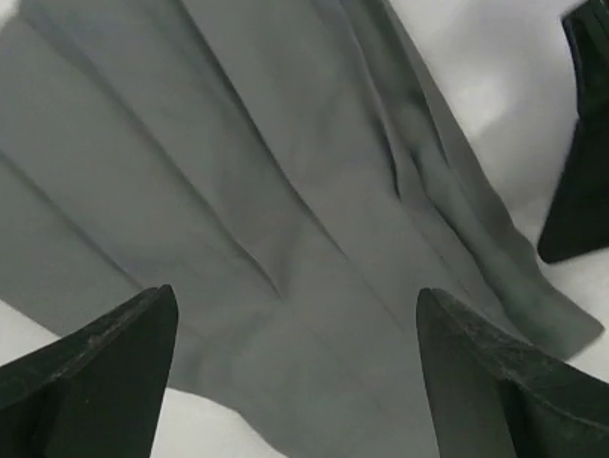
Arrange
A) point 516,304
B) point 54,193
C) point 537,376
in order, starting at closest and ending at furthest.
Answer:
point 537,376, point 516,304, point 54,193

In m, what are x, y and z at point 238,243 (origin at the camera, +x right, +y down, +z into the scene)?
(-0.042, 0.008, 0.374)

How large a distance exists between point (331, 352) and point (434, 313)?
0.796ft

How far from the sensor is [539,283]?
333 mm

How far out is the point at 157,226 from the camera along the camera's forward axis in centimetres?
38.4

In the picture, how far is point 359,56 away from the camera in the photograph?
364mm

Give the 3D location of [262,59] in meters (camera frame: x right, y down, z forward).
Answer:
(-0.027, -0.109, 0.375)

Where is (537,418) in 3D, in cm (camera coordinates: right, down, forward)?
(2.8, 2.3, 6.9)

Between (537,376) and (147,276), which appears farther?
(147,276)

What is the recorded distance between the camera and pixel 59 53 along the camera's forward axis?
1.304 feet

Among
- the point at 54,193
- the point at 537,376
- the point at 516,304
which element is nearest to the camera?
the point at 537,376

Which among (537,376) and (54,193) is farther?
(54,193)

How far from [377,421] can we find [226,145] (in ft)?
0.645

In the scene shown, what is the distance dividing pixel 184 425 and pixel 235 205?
0.149 m

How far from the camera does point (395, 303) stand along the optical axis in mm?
334

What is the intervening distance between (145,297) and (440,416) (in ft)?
0.231

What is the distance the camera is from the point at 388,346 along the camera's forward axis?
346 mm

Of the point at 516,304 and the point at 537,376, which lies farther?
the point at 516,304

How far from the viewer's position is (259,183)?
37.4cm

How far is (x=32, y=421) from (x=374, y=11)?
0.337m

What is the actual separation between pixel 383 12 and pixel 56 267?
0.271 m

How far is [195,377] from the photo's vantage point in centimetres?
37.6

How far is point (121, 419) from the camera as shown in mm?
111
